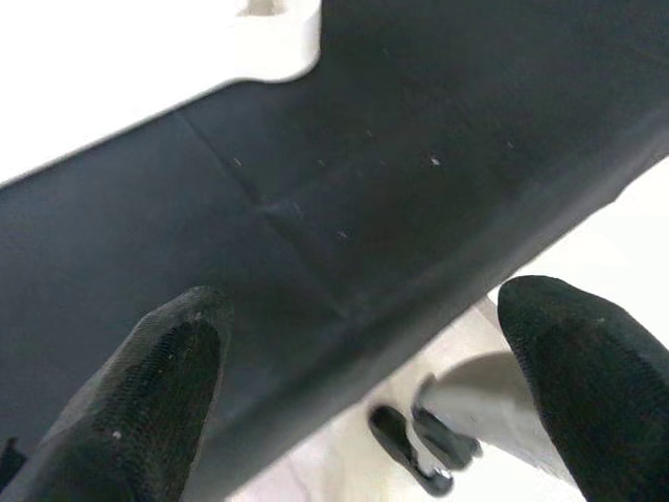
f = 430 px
Please tell me the depth of the surface at (x=422, y=255) as seen from the camera. Round it. Say it as you would aloud.
=> Twenty-two centimetres.
What distance is the surface at (x=486, y=144) from the camera at? Round it. Say it as you would aloud.
=> Twenty-six centimetres.
Say the depth of the surface at (x=174, y=336). Round it. Say it as you would aloud.
=> Eight centimetres.
Would you say the surface at (x=538, y=286) lies more than 20 centimetres from where the camera is?
=> No.
What distance is the surface at (x=307, y=274) from the camera at? Round it. Say it as you would aloud.
=> Twenty-one centimetres.
Of the surface at (x=387, y=325) and the surface at (x=364, y=172), which is a longer way from the camera?
=> The surface at (x=364, y=172).
Distance between the surface at (x=174, y=336) and the surface at (x=486, y=144) please
Round it. Say it as you would aloud.
=> Twenty-three centimetres.
